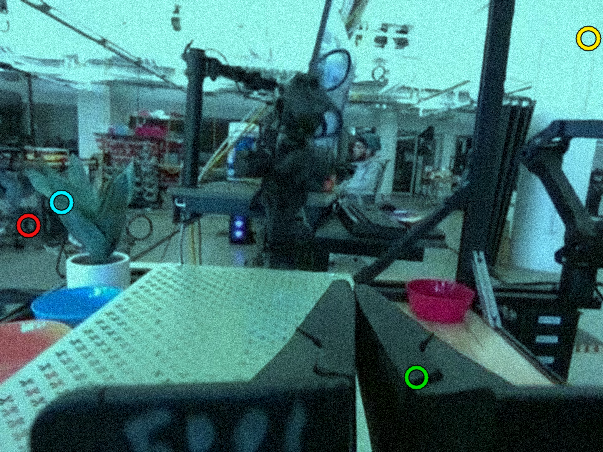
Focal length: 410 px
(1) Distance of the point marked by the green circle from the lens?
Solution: 0.06 metres.
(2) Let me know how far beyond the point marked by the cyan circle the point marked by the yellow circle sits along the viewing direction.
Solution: 2.08 metres.
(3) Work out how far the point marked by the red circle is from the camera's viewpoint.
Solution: 3.63 metres.
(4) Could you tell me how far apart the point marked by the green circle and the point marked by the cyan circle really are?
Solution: 0.66 metres.
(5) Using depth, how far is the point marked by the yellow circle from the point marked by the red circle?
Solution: 4.64 metres.
